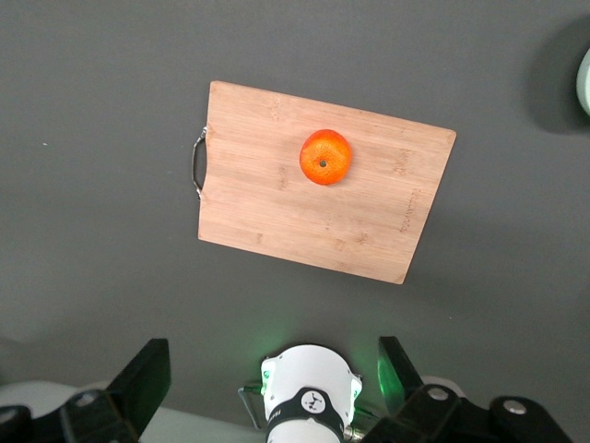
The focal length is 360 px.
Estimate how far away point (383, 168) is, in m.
0.49
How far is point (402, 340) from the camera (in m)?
0.61
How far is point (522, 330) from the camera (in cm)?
57.6
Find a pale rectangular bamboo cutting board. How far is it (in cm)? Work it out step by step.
Position in the image: (359, 225)
Edge pixels: (206, 159), (430, 208)
Size in pixels = √((430 − 206)² + (208 − 159)²) = 229 px
Actual size ≈ 32.6 cm
Distance = focal length × actual size ÷ size in pixels = 360 × 32.6 ÷ 229 = 51.2 cm
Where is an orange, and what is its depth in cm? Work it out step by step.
Position in the image: (326, 152)
Edge pixels: (313, 181), (337, 132)
Size in pixels = √((337 − 313)² + (181 − 132)²) = 55 px
Actual size ≈ 6.8 cm
Distance = focal length × actual size ÷ size in pixels = 360 × 6.8 ÷ 55 = 44.5 cm
